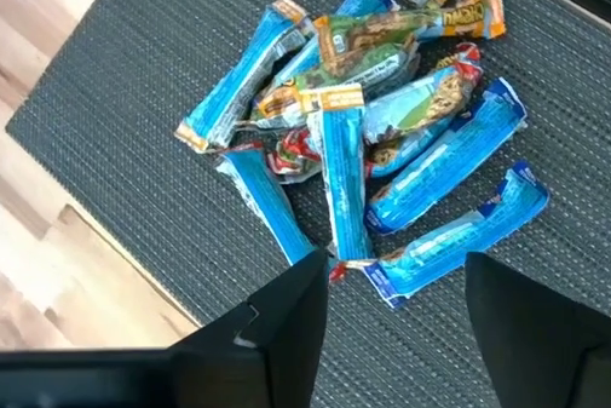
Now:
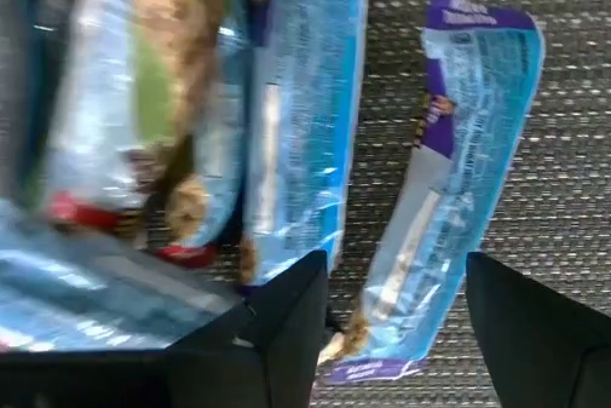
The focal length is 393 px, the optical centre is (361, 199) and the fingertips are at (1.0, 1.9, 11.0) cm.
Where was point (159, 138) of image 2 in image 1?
[402, 129]
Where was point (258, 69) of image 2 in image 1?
[444, 136]
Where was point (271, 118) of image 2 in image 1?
[436, 153]
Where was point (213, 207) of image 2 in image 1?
[391, 164]
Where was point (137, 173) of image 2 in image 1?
[383, 133]
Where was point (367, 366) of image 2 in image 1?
[384, 275]
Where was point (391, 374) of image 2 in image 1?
[387, 293]
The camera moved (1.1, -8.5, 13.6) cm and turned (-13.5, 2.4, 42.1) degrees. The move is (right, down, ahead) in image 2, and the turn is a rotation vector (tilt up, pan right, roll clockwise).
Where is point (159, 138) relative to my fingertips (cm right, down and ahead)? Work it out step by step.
Match in image 1: (402, 129)
Lens distortion: small
With the camera's turn undone = (402, 129) rotated by (13.5, -2.4, -42.1) degrees = (293, 31)
Shift in x = 293 − 159 = 134 px
Pixels from centre = 293 − 361 = -68 px
Depth = (focal length × move right − pixels from centre × move ahead) / shift = (393 × 1.1 − (-68) × 13.6) / 134 = (432.3 − (-924.8)) / 134 = 1357.1 / 134 = 10.1 cm
Right of the camera = (x − centre x) × depth / focal length = (159 − 361) × 10.1 / 393 = -5.2 cm
Down from the camera = (y − centre y) × depth / focal length = (138 − 199) × 10.1 / 393 = -1.6 cm
Offset = (right, down, depth) − fingertips = (-5.2, -1.6, 10.1) − (1.0, 1.9, 11.0) = (-6.2, -3.5, -0.9) cm
Would the fingertips close on that exact spot? no
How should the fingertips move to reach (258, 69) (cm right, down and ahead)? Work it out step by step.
Match in image 1: (444, 136)
Lens distortion: small
With the camera's turn undone = (444, 136) rotated by (13.5, -2.4, -42.1) degrees = (332, 6)
Shift in x = 332 − 258 = 74 px
Pixels from centre = 332 − 361 = -29 px
Depth = (focal length × move right − pixels from centre × move ahead) / shift = (393 × 1.1 − (-29) × 13.6) / 74 = (432.3 − (-394.4)) / 74 = 826.7 / 74 = 11.2 cm
Right of the camera = (x − centre x) × depth / focal length = (258 − 361) × 11.2 / 393 = -2.9 cm
Down from the camera = (y − centre y) × depth / focal length = (69 − 199) × 11.2 / 393 = -3.7 cm
Offset = (right, down, depth) − fingertips = (-2.9, -3.7, 11.2) − (1.0, 1.9, 11.0) = (-3.9, -5.6, 0.2) cm
Would the fingertips close on that exact spot? no
